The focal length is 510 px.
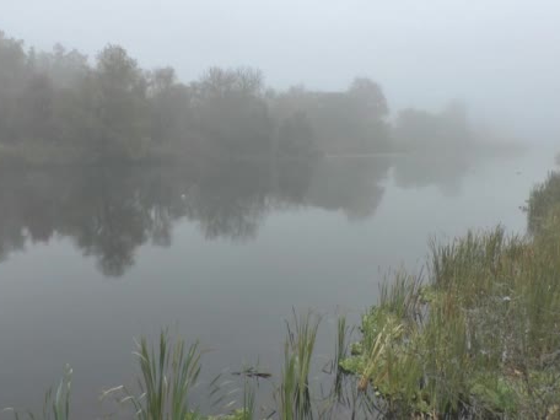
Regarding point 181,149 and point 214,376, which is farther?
point 181,149

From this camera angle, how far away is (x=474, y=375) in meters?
6.86

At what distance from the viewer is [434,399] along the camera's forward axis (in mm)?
6290

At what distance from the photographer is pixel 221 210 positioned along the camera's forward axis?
29007mm

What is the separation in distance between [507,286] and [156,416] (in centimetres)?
675

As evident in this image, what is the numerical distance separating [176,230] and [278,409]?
56.2ft

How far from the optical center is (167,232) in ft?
73.7

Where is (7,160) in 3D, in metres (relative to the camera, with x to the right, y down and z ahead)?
(-26.00, -4.75, 48.90)

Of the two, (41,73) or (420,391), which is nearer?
(420,391)

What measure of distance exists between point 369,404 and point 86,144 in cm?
5318

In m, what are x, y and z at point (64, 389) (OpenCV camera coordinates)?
(-3.39, 2.82, 8.04)

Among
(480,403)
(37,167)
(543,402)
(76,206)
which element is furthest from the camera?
(37,167)

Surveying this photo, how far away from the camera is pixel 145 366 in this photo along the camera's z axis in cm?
531

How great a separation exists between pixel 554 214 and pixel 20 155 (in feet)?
156

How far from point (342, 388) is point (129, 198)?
27.5 metres

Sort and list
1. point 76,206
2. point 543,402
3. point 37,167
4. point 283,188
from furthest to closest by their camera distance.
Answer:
point 37,167 > point 283,188 > point 76,206 > point 543,402

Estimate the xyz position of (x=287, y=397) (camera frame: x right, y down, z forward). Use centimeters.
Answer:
(9, 203, 557)

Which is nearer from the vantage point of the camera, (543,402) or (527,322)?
(543,402)

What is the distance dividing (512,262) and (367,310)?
3.20 metres

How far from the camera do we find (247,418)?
6.10 m

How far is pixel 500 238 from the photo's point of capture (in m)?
12.6

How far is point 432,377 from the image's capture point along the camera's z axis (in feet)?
20.9

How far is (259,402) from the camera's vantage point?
7406 mm
